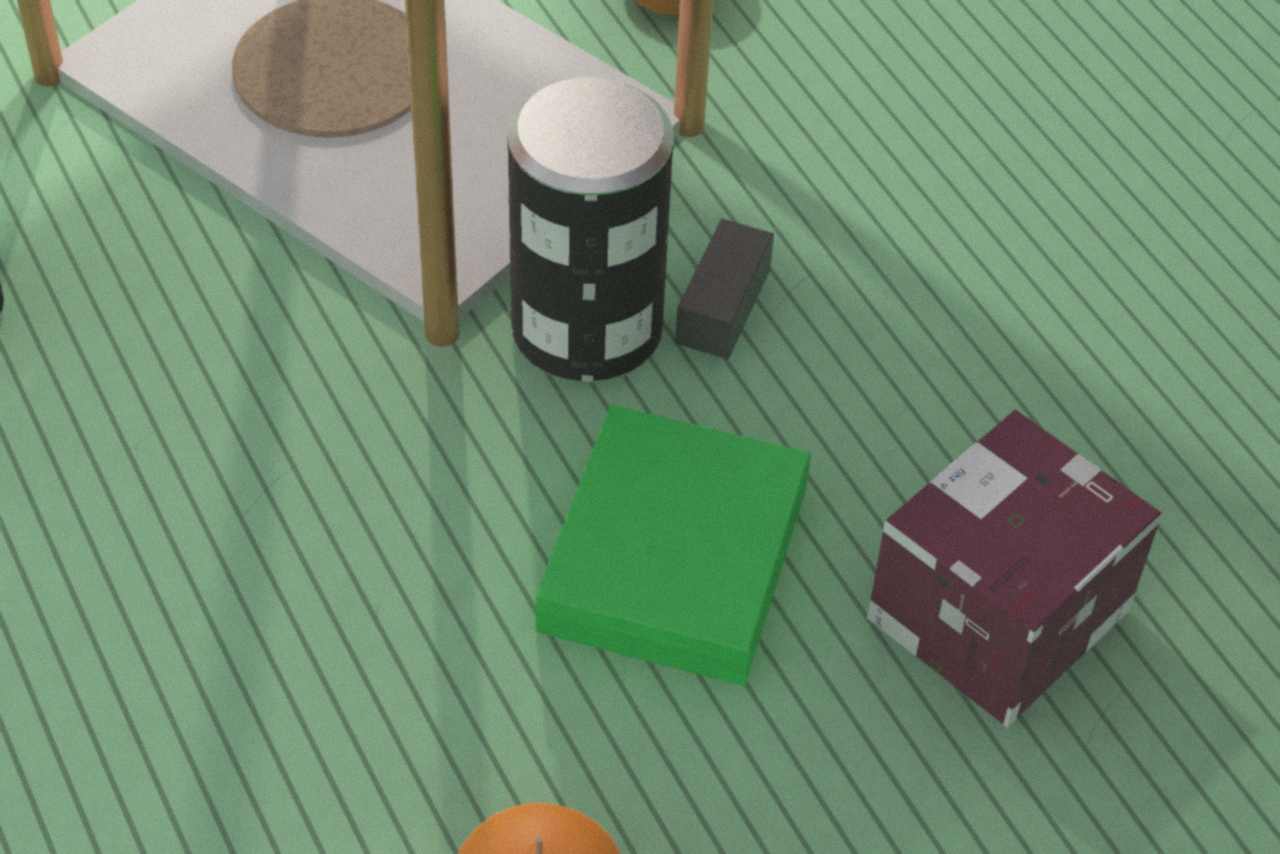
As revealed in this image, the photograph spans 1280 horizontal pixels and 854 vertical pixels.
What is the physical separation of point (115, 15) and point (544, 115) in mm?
302

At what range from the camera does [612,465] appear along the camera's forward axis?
0.944 meters

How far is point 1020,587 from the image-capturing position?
861 millimetres

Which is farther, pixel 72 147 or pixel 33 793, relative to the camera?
pixel 72 147

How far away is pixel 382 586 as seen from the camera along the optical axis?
93.4cm

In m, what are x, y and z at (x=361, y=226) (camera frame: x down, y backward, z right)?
(-0.090, -1.046, -0.124)

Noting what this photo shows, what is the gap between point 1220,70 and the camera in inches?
45.00

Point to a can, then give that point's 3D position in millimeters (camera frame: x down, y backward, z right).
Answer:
(588, 227), at (-79, -925, -20)

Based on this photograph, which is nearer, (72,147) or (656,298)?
(656,298)

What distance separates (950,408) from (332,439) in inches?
10.34

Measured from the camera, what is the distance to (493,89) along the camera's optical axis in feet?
3.626

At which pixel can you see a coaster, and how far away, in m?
(325, 67), 1.105 m

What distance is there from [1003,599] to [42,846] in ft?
1.190

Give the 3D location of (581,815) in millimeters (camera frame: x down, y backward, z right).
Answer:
(135, -815, -20)

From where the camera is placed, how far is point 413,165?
1071mm

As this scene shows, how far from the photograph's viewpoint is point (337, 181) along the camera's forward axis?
41.86 inches

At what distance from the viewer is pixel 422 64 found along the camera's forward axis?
889 mm

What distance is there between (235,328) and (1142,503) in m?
0.395

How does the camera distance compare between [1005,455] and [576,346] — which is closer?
[1005,455]
